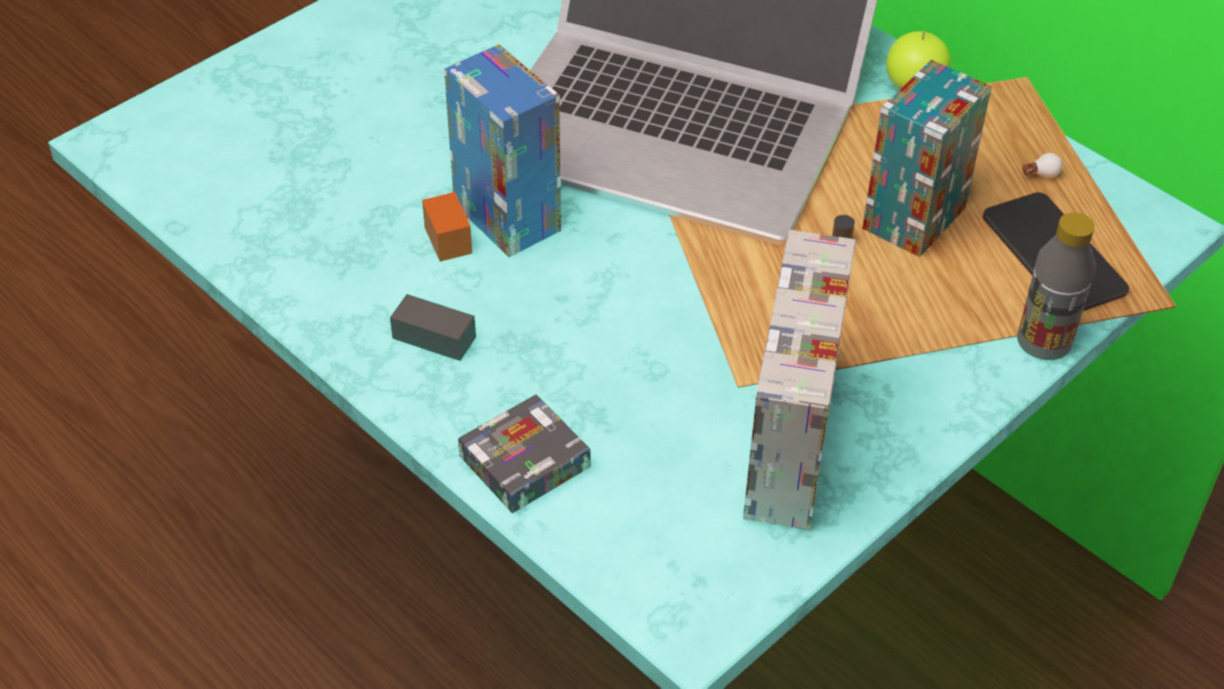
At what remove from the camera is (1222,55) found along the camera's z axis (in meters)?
1.92

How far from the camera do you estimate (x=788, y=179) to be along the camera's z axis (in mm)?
1752

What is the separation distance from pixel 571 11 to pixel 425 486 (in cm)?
93.3

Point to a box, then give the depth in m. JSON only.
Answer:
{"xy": [504, 149], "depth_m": 1.591}

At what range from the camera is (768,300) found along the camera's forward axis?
165.5 centimetres

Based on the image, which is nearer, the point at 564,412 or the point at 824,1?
the point at 564,412

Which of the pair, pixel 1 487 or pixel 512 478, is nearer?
pixel 512 478

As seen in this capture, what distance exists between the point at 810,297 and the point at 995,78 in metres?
0.86

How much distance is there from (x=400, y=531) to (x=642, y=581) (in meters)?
1.16

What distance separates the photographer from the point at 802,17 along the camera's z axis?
5.980 feet

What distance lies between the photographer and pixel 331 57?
1899 millimetres

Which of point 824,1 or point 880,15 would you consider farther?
point 880,15

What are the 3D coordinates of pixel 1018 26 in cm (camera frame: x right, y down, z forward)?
(48.8, -38.2, 211.8)

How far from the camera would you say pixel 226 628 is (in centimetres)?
243.2

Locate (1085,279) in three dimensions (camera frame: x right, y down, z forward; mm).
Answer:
(413, -57, 1534)

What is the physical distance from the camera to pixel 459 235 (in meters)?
1.67

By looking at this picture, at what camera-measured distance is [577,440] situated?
4.936 ft

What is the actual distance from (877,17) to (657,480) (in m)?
0.99
